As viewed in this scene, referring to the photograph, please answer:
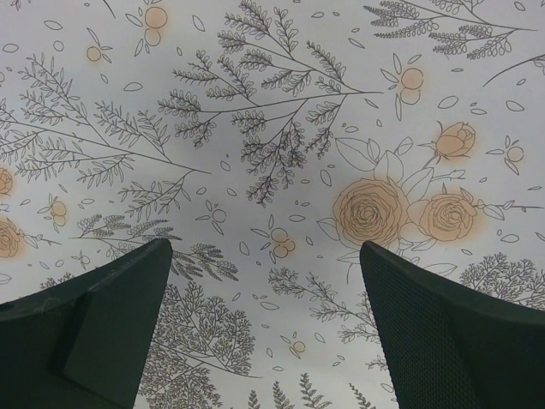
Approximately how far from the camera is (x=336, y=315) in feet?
0.651

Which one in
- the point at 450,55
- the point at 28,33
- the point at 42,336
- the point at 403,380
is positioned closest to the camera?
the point at 42,336

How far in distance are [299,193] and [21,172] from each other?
177 millimetres

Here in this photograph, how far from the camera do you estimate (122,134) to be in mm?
195

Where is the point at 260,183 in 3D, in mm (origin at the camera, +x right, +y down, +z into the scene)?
(-7, -12, 189)

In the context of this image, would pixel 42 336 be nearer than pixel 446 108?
Yes

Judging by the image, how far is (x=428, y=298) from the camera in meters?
0.086

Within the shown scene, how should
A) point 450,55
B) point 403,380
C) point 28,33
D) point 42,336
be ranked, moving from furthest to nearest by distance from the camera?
point 28,33 → point 450,55 → point 403,380 → point 42,336

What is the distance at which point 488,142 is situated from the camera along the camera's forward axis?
0.170 meters

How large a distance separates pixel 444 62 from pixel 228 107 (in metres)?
0.111

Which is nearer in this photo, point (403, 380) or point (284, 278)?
point (403, 380)

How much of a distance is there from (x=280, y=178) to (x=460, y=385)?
0.433ft

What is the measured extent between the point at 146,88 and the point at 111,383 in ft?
0.497

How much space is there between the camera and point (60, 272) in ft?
0.720

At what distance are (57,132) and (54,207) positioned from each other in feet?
0.158

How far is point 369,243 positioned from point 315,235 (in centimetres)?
5.4

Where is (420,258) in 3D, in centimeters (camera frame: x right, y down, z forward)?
(8.1, 3.0, 18.5)

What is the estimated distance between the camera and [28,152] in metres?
0.206

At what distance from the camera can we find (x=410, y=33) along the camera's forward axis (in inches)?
6.51

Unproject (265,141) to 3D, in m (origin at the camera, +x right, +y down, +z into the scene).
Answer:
(-0.004, -0.034, 0.185)

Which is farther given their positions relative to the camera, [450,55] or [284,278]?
[284,278]

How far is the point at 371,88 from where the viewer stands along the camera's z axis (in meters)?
0.172

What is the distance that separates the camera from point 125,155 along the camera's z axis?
19.7 centimetres
